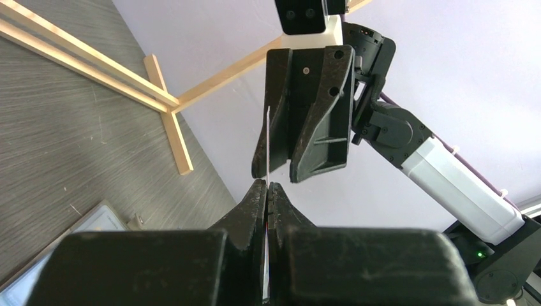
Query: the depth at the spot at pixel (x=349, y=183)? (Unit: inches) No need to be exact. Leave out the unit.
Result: 28
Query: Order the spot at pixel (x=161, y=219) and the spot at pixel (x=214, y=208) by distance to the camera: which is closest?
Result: spot at pixel (x=161, y=219)
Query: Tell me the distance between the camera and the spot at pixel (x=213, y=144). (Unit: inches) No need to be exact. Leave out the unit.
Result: 27
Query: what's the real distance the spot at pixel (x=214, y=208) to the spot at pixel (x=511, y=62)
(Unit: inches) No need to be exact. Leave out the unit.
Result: 27
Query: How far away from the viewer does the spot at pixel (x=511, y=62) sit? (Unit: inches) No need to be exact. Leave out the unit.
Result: 22
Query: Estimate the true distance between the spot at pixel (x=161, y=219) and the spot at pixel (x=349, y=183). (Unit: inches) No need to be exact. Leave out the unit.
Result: 19
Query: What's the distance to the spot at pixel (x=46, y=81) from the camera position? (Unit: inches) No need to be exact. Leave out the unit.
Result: 13
